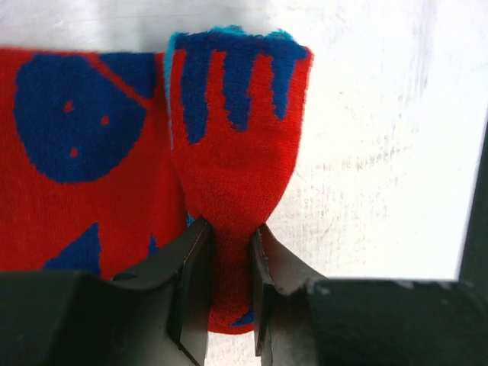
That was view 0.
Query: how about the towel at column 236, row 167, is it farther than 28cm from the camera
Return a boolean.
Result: false
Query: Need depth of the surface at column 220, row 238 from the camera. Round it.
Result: 12cm
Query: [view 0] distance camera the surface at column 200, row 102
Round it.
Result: 11cm
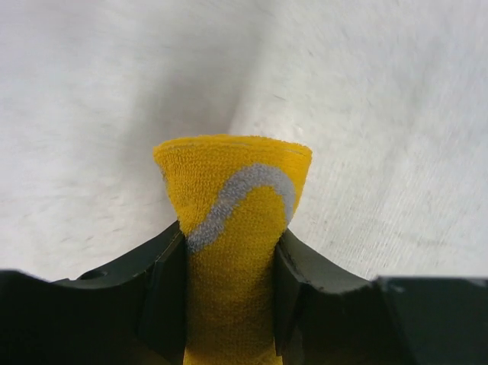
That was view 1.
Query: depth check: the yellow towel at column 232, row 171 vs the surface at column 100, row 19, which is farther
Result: the surface at column 100, row 19
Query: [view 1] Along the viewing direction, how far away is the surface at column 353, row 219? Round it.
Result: 24cm
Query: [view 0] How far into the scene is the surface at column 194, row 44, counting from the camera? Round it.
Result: 11cm
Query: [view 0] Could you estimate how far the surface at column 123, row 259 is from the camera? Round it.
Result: 15cm
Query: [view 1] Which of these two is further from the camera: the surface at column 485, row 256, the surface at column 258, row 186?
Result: the surface at column 485, row 256
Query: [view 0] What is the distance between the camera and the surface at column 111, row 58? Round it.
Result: 13cm
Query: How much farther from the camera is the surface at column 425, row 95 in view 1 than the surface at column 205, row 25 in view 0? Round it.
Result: 9cm
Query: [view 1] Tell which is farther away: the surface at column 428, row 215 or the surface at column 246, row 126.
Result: the surface at column 428, row 215
